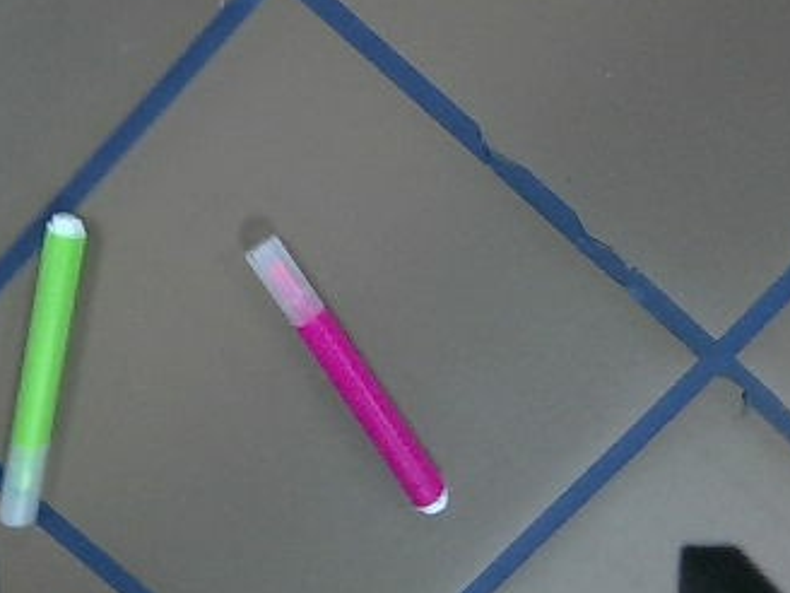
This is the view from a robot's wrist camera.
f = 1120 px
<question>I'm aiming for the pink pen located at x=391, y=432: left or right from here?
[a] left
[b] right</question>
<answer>b</answer>
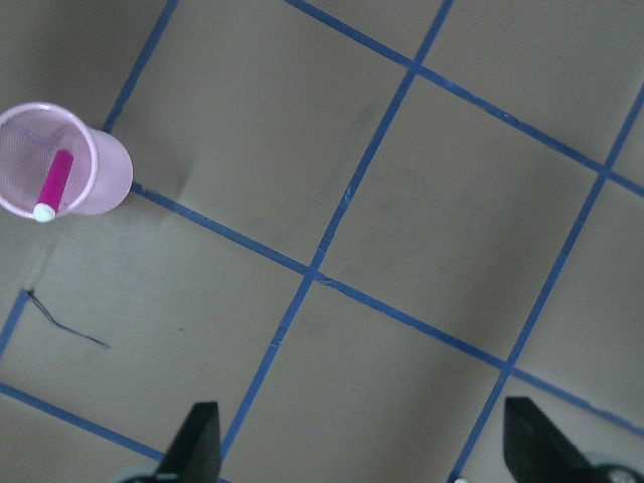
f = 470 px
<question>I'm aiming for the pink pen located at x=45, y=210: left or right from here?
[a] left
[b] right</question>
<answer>a</answer>
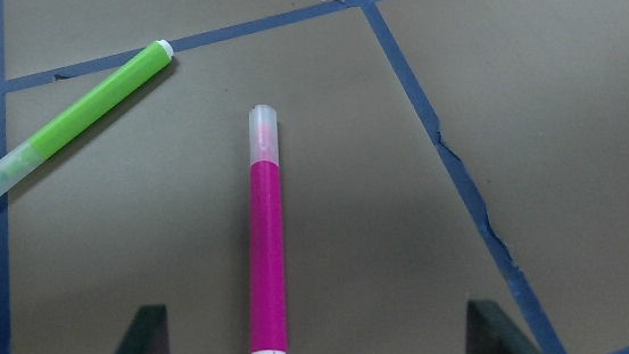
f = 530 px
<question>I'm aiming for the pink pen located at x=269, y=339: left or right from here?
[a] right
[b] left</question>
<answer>b</answer>
